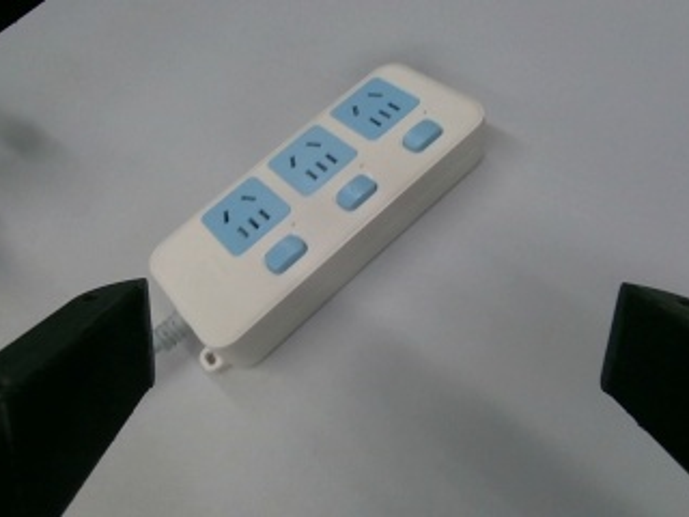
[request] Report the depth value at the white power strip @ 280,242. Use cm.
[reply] 20.4
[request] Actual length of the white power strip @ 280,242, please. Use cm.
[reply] 16.5
